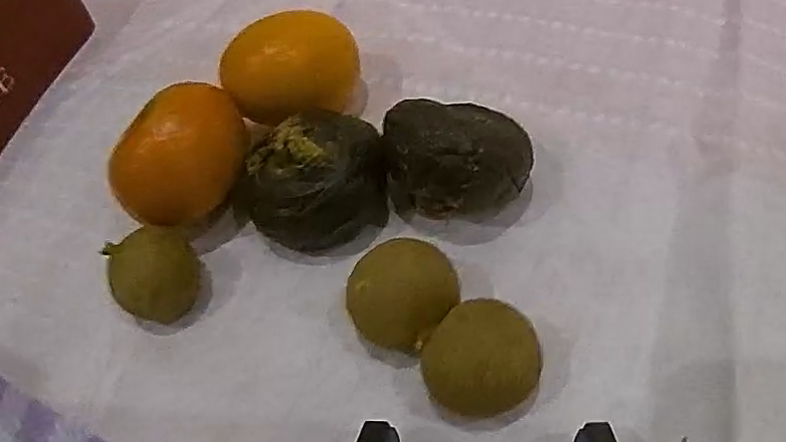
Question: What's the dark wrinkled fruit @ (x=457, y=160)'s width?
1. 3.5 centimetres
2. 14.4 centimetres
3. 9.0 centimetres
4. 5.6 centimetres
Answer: 1. 3.5 centimetres

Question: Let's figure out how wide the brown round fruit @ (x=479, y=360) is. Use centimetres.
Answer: 2.4 centimetres.

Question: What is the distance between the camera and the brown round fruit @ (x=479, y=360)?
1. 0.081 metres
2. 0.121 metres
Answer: 2. 0.121 metres

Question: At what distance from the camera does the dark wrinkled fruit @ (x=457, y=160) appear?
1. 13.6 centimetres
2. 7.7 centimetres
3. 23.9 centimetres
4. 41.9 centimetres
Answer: 1. 13.6 centimetres

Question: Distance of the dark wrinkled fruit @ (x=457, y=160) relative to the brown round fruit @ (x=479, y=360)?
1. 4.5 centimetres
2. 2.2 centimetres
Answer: 1. 4.5 centimetres

